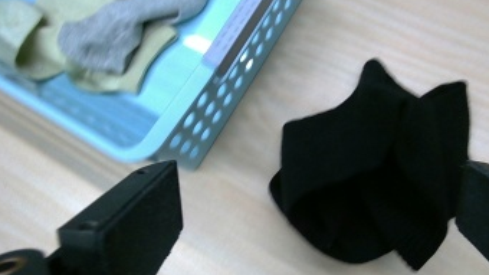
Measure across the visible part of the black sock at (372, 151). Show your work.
Real size ≈ 14.4 cm
Edge pixels: (360, 262), (382, 65)
Apparent size = sqrt((382 - 360)^2 + (262 - 65)^2) = 198 px
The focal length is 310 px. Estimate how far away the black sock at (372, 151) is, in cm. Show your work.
Distance from the camera = focal length * real size / apparent size = 310 * 14.4 / 198 = 22.5 cm
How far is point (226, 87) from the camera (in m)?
0.21
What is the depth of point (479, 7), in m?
0.25
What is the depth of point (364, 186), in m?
0.21
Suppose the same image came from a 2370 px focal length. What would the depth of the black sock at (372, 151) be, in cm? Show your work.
Distance from the camera = focal length * real size / apparent size = 2370 * 14.4 / 198 = 172.4 cm
